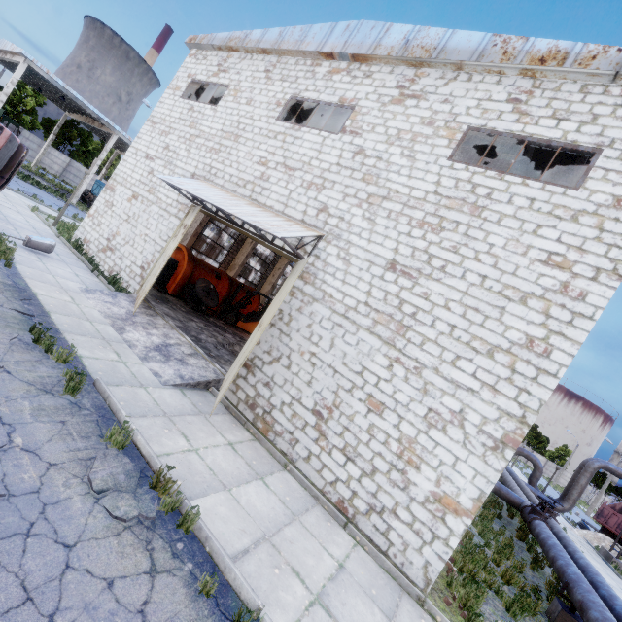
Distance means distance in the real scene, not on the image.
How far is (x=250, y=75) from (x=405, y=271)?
1083cm

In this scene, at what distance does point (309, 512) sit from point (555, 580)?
9.49 metres

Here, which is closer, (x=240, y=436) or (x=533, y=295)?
(x=533, y=295)

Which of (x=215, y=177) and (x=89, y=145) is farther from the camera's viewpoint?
(x=89, y=145)

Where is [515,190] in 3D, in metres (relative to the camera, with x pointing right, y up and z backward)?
(4.62, 2.71, -7.02)

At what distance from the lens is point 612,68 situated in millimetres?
6578

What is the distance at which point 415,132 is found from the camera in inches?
336

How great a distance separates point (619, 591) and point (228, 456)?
66.9 ft

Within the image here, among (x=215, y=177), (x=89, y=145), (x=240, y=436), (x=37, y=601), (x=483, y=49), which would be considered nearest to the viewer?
(x=37, y=601)

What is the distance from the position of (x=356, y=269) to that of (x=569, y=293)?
14.6 feet

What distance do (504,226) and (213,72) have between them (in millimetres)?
13866

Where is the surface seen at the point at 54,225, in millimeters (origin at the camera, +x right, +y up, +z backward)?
(-13201, 4384, -16031)

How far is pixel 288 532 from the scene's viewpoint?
5172mm

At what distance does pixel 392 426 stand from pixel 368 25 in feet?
39.6

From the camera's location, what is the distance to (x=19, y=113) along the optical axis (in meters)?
43.5

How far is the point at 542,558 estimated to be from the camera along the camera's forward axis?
10984 millimetres

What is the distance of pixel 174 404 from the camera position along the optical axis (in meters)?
6.80

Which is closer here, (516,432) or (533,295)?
(516,432)

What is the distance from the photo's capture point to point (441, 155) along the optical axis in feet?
26.3

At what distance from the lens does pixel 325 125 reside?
14.8 meters

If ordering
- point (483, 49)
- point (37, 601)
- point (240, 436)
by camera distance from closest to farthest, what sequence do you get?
point (37, 601)
point (240, 436)
point (483, 49)

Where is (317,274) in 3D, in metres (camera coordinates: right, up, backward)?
(0.18, 1.01, -8.62)

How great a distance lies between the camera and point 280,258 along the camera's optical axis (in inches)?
1048
